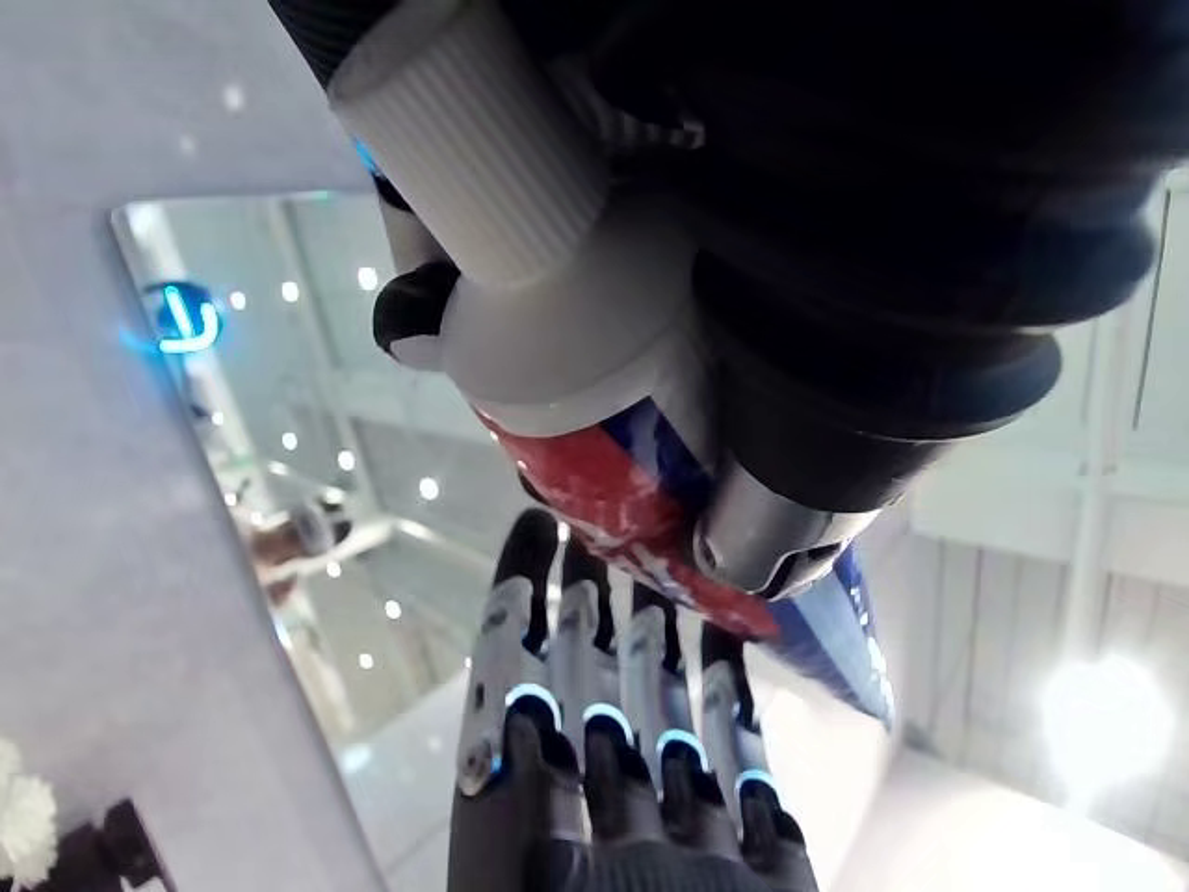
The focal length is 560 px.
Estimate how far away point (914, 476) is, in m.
0.074
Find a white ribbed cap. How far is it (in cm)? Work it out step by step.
Location: (456, 116)
Edges: (403, 195), (543, 84)
Size in the image = sqrt((543 - 403)^2 + (195 - 84)^2) = 179 px
True size: about 2.1 cm
Depth = focal length * true size / size in the image = 560 * 2.1 / 179 = 6.6 cm
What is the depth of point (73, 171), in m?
0.337
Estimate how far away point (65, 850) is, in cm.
35.4
